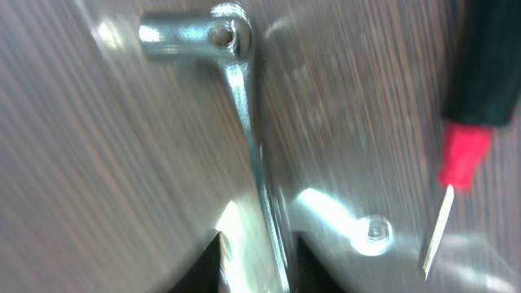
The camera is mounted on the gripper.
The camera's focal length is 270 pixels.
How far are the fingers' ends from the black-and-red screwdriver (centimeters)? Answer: 8.5
